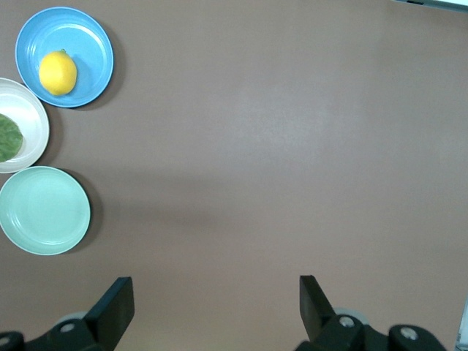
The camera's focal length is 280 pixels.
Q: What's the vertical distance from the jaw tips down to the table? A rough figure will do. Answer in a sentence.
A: The tips are 0.47 m up.
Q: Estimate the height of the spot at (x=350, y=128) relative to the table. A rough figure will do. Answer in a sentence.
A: It's 0.00 m up.
